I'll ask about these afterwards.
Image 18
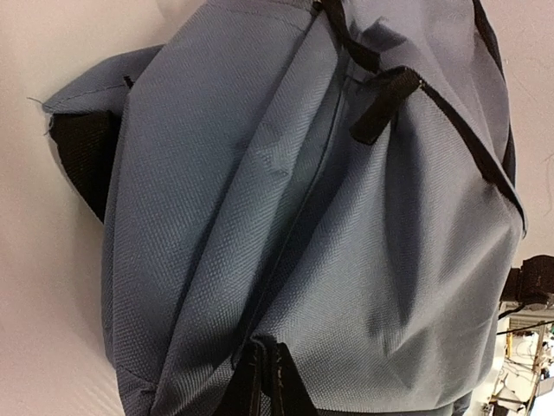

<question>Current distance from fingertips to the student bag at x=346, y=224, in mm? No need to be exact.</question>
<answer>52</answer>
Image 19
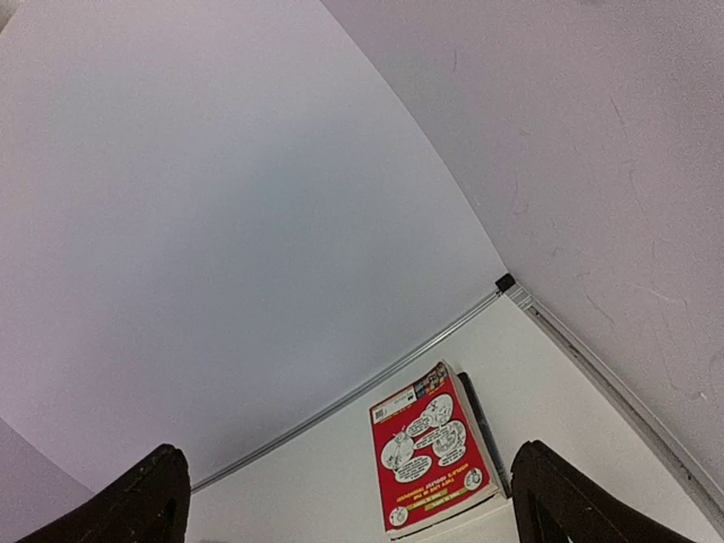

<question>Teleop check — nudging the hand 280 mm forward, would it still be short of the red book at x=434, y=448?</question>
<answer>Nope</answer>
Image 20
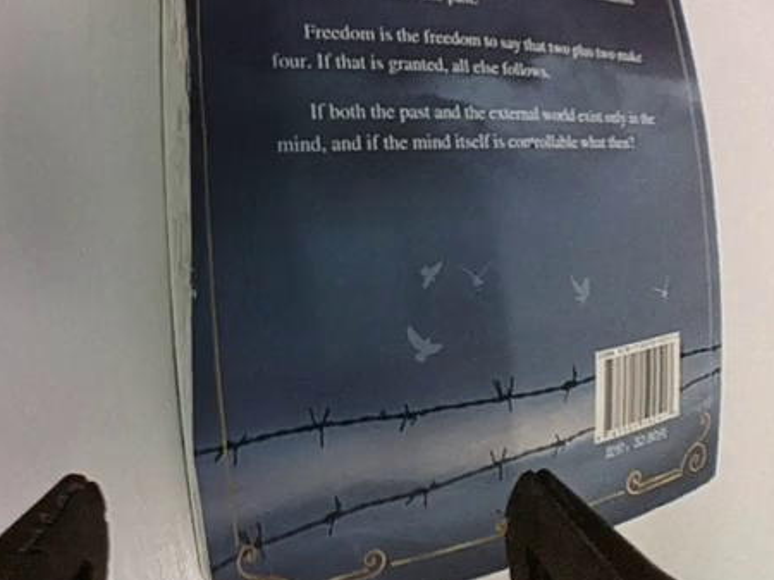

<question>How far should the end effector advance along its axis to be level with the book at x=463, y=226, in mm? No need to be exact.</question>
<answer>47</answer>
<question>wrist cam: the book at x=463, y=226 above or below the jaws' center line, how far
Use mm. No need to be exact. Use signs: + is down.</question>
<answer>-30</answer>
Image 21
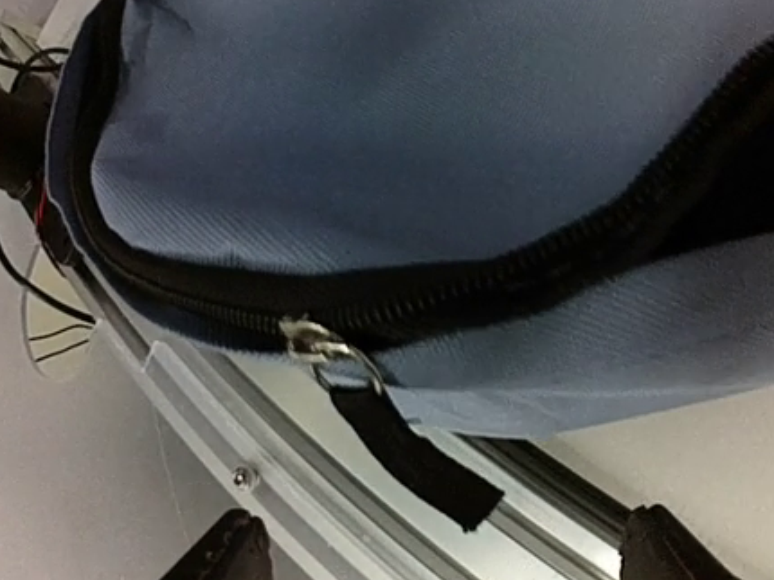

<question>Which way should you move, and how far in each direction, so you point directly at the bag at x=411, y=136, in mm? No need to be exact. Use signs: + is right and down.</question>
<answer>(-12, -37)</answer>
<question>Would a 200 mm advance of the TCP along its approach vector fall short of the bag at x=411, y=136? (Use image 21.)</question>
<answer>Nope</answer>
